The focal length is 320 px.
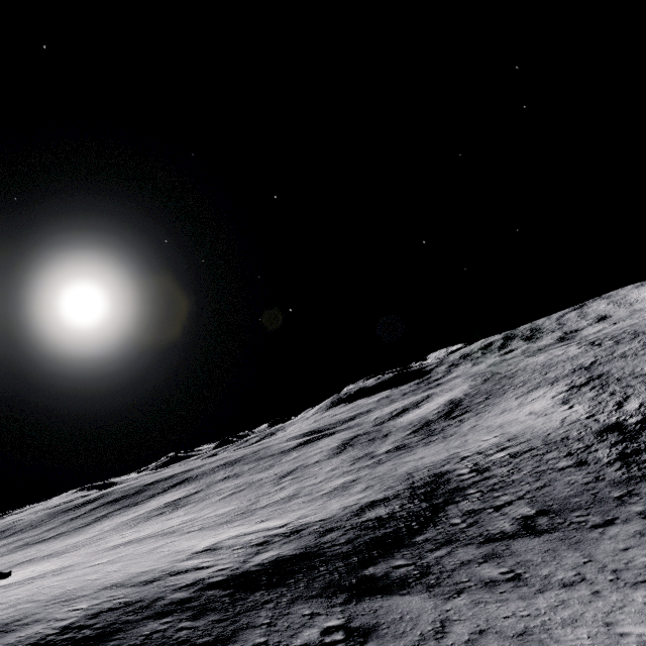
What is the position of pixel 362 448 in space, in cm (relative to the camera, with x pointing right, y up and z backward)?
(569, -1793, -4609)

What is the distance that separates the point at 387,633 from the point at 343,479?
22468 millimetres

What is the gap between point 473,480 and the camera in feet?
70.4

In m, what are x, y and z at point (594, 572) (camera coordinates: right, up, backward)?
(8.87, -8.18, -10.57)

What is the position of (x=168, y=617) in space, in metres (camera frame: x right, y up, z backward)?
(-5.67, -10.76, -11.81)

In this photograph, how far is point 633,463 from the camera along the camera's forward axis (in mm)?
17562

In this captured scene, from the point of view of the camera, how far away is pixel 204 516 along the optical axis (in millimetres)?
32656

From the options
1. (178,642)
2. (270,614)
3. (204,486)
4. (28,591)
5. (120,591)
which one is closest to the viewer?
(178,642)

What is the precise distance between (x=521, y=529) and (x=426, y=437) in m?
27.7

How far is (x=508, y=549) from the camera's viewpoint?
42.8 ft

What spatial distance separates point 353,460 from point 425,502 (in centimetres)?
2020

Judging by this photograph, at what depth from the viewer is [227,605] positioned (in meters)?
12.3

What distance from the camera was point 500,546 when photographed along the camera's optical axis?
13.4m

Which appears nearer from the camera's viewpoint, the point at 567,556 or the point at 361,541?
the point at 567,556

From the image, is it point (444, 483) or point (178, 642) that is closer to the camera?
point (178, 642)

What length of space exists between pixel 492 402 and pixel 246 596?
44.7 m

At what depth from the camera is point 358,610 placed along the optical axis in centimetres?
1082

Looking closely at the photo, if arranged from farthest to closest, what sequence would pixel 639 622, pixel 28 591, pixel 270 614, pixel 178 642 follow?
pixel 28 591 → pixel 270 614 → pixel 178 642 → pixel 639 622

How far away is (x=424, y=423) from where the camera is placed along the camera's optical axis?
50250 millimetres

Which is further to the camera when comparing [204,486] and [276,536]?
[204,486]

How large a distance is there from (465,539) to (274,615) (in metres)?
8.82

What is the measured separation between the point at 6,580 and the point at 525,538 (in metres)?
36.1

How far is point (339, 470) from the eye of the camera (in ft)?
118
